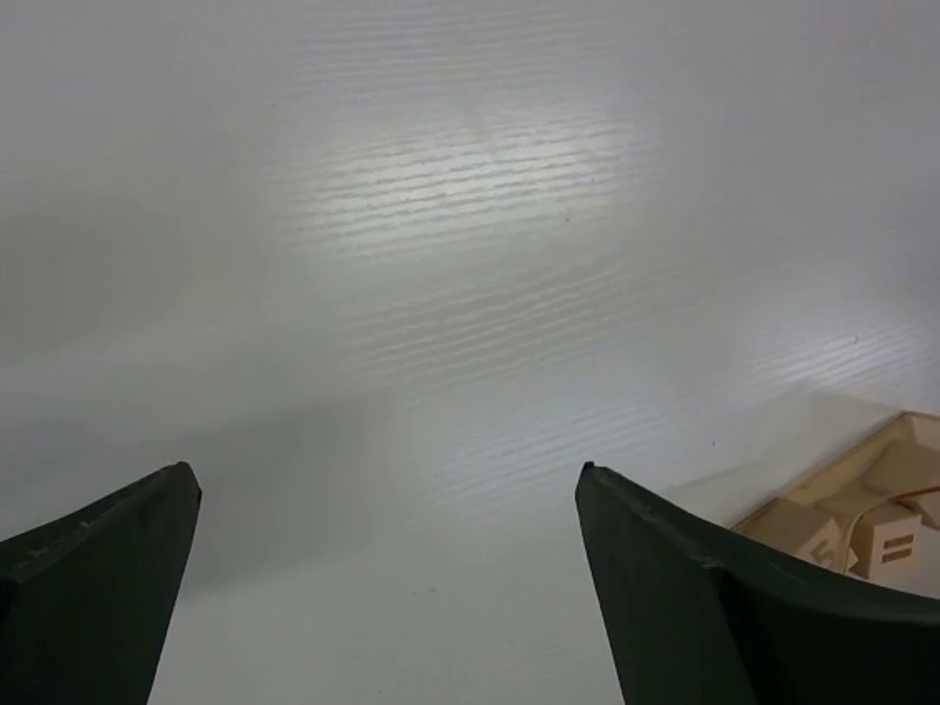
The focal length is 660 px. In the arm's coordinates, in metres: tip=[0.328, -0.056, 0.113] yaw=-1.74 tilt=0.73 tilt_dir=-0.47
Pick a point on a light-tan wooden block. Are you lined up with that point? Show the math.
Light-tan wooden block: at (800, 532)
Going straight down, the gripper lands at: (323, 402)
Offset right in the picture ≈ 0.219 m
Offset up in the picture ≈ -0.071 m
Picture right, in the arm's axes = (cos(yaw), sin(yaw)) = (cos(-1.74), sin(-1.74)) = (-0.168, -0.986)
Picture up, in the arm's axes = (-sin(yaw), cos(yaw)) = (0.986, -0.168)
Move = offset right × picture right + offset up × picture up = 0.219 × (-0.168, -0.986) + (-0.071) × (0.986, -0.168) = (-0.107, -0.204) m
Target = tip + move = (0.328, -0.056) + (-0.107, -0.204) = (0.221, -0.260) m
Length of the move = √((-0.107)² + (-0.204)²) = 0.230 m
Lined up (within 0.02 m)? 0.230 ≥ 0.02, so no
